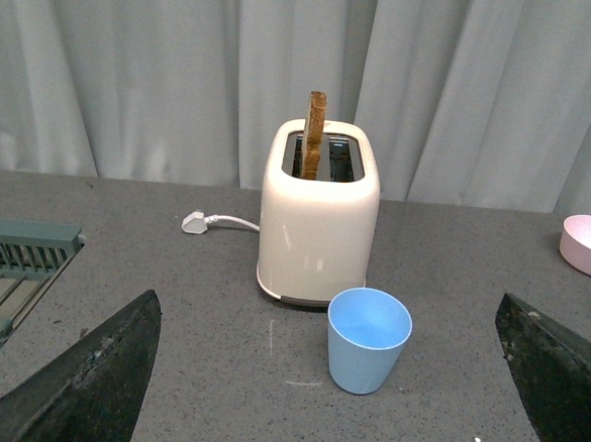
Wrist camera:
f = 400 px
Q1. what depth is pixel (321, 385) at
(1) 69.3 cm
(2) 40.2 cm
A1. 2

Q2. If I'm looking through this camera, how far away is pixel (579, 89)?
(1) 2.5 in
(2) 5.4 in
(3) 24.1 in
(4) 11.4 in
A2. 3

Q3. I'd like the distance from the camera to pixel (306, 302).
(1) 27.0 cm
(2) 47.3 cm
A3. 2

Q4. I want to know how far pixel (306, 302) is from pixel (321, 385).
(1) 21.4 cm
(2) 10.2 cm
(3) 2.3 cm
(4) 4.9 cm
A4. 2

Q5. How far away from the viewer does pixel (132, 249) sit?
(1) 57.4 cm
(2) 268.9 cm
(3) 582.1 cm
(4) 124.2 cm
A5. 1

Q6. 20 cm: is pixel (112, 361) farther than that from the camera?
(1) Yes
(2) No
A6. 2

